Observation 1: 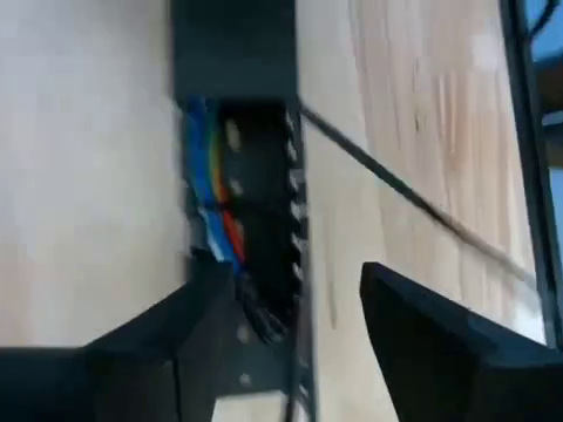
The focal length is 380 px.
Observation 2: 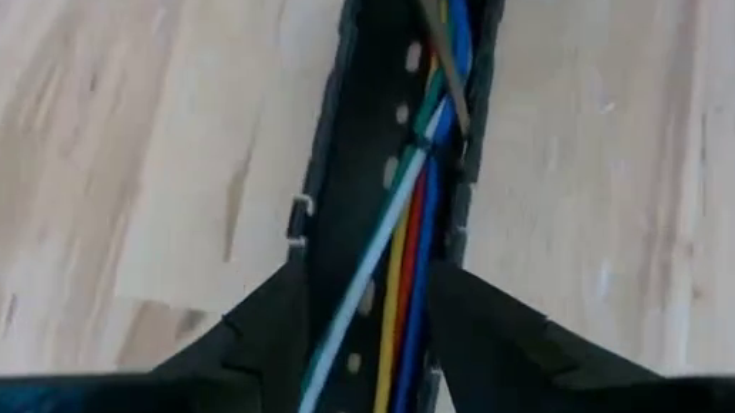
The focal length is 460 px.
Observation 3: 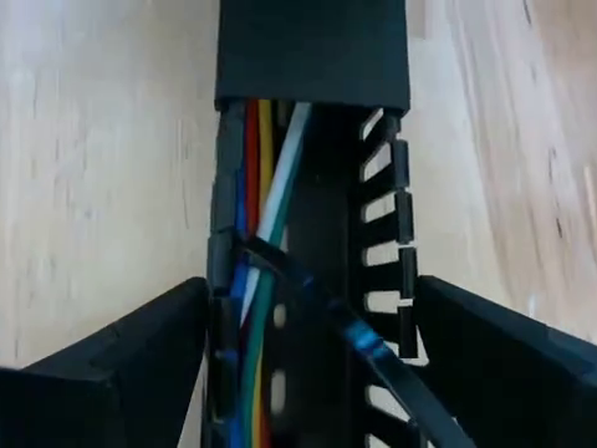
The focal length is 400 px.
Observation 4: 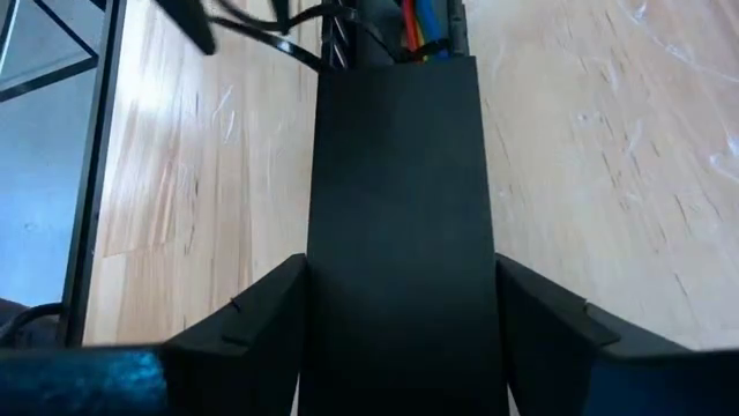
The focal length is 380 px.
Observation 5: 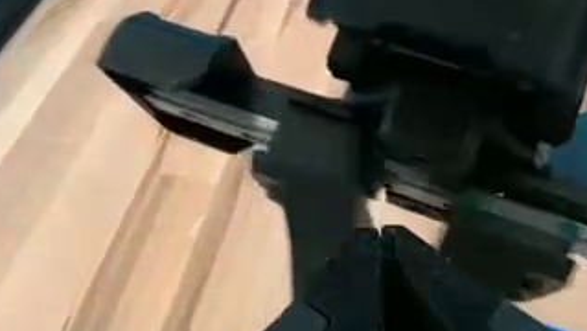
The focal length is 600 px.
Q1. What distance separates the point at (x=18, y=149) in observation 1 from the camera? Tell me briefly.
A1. 17.1 centimeters from the camera.

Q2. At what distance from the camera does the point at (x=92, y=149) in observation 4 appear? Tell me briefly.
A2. About 23.3 centimeters from the camera.

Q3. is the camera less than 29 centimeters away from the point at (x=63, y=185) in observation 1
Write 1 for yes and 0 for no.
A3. 1

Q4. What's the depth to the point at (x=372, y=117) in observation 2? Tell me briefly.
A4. It's about 19.3 centimeters away.

